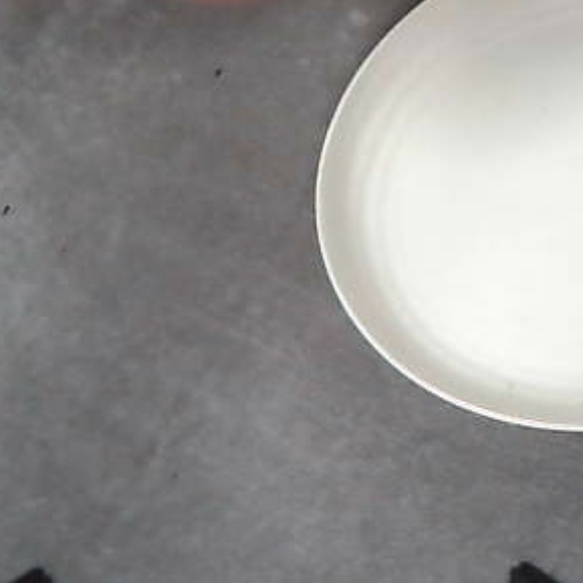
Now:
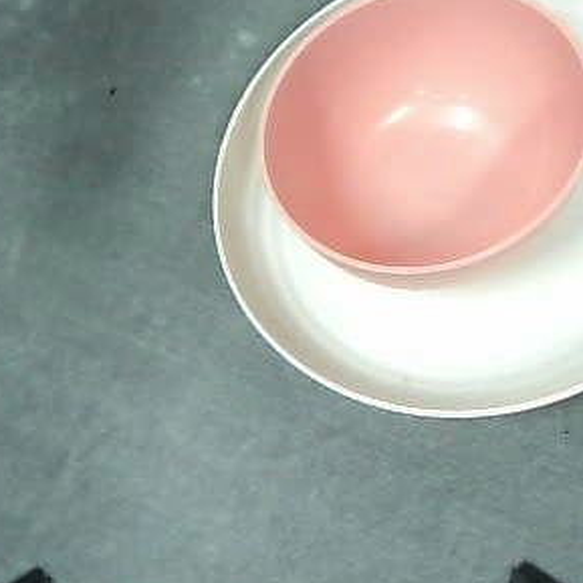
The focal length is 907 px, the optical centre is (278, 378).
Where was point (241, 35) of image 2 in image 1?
[353, 15]
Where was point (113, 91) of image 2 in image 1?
[220, 72]
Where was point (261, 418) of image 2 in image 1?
[355, 417]
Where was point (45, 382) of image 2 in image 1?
[138, 368]
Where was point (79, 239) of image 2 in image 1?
[178, 223]
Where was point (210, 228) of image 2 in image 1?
[312, 217]
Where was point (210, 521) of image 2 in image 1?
[298, 520]
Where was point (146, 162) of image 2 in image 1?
[249, 146]
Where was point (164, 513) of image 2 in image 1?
[252, 509]
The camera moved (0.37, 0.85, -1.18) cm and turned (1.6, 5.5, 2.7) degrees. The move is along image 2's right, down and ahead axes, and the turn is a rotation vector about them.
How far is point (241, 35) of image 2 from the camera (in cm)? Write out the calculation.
Match in image 1: (353, 15)
Lens distortion: small
Corrected for the turn = (353, 15) rotated by (-1.6, -5.5, -2.7) degrees = (249, 44)
Parallax in y = 44 - 35 = 9 px, too small to triangulate
Depth by eye ≈ 44.3 cm
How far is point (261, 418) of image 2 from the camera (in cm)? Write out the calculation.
Match in image 1: (355, 417)
Lens distortion: small
Corrected for the turn = (355, 417) rotated by (-1.6, -5.5, -2.7) degrees = (270, 441)
Parallax in y = 441 - 418 = 23 px
Pixels from centre = 441 - 378 = 63 px
Depth = (focal length × move down - pixels from centre × move ahead) / parallax = (907 × 0.85 - 63 × (-1.18)) / 23 = (770.95 - (-74.34)) / 23 = 845.29 / 23 = 36.8 cm
